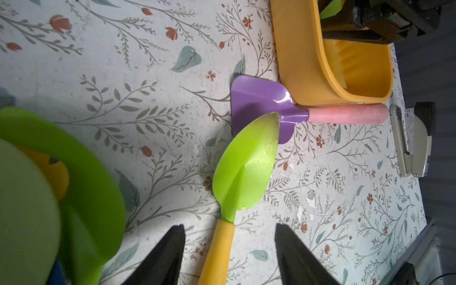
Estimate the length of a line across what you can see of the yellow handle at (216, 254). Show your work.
True span ~ 1.8 cm
Edge pixels: (208, 252), (229, 257)
Span in the image = sqrt((229 - 208)**2 + (257 - 252)**2) = 22 px
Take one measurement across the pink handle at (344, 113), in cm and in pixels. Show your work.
True span ~ 9.9 cm
Edge pixels: (308, 113), (388, 113)
Span in the image = 388 - 308 = 80 px
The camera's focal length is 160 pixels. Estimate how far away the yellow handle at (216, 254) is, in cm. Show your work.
Depth = focal length * true span / span in the image = 160 * 1.8 / 22 = 13.1 cm
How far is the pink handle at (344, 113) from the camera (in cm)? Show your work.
Depth = focal length * true span / span in the image = 160 * 9.9 / 80 = 19.8 cm
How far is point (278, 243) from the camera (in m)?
0.090
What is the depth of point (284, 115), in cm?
19.2
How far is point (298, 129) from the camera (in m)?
0.216
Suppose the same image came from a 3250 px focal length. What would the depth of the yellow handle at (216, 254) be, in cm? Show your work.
Depth = focal length * true span / span in the image = 3250 * 1.8 / 22 = 265.9 cm
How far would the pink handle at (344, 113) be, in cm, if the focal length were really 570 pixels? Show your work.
Depth = focal length * true span / span in the image = 570 * 9.9 / 80 = 70.5 cm
